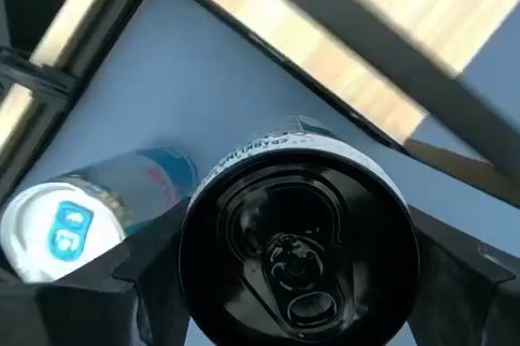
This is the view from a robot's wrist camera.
State the distance between the gripper fingertips and the black-topped can at pixel (299, 249).
0.03 m

in gripper-cam coordinates, is the blue-tabbed can at pixel (62, 227) an up move or a down move?
[A] up
[B] down
[B]

Tell me which way, left or right, the TCP should go for the blue-tabbed can at pixel (62, 227).
[A] left
[B] right
[A]

how far till the fingertips are even with the blue-tabbed can at pixel (62, 227)
[A] 0.02 m
[B] 0.01 m
[A]

